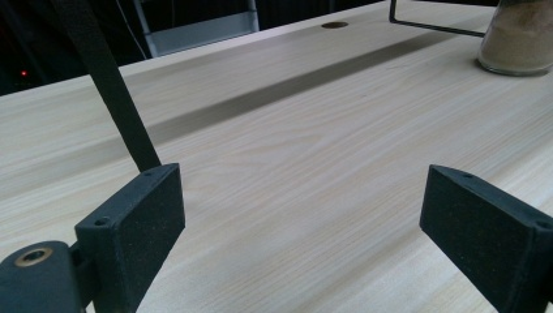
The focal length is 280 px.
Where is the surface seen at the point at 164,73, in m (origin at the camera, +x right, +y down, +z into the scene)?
(-0.140, -0.104, 0.353)

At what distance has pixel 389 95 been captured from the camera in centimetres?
25.2

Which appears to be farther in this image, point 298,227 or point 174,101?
point 174,101

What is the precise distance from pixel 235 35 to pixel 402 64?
5.669 ft

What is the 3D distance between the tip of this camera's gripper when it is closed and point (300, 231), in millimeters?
43

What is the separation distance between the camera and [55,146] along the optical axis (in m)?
0.237

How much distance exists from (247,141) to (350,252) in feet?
0.377

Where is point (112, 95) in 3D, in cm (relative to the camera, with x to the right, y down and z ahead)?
(-7.1, -2.6, 12.2)

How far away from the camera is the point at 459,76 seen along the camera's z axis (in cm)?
27.1

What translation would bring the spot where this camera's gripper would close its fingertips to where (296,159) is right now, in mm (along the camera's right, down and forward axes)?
(4, -5, 77)

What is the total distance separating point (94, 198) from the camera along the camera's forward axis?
0.589ft

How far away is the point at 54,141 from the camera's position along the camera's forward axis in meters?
0.244

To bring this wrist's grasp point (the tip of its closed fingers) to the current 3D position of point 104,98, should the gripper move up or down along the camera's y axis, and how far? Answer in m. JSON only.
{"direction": "up", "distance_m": 0.032}

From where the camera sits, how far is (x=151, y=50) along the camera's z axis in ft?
5.558

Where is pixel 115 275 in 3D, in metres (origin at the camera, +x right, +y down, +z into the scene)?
(-0.037, 0.027, 0.065)

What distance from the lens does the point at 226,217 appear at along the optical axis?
156 mm

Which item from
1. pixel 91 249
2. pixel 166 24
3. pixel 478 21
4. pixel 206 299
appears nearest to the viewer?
pixel 91 249

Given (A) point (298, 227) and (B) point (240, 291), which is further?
(A) point (298, 227)

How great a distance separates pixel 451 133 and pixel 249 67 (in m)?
0.232

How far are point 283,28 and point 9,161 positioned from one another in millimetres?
410

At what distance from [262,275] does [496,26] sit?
302 mm

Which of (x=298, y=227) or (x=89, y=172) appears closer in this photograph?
(x=298, y=227)

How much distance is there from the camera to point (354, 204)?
0.511 feet

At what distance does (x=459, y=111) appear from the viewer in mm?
222

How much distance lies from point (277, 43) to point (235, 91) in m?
0.163

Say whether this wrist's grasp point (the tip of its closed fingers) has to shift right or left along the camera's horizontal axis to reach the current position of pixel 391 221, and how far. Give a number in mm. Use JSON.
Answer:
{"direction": "right", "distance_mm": 49}

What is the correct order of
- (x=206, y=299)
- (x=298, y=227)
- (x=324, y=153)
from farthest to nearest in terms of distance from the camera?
(x=324, y=153), (x=298, y=227), (x=206, y=299)
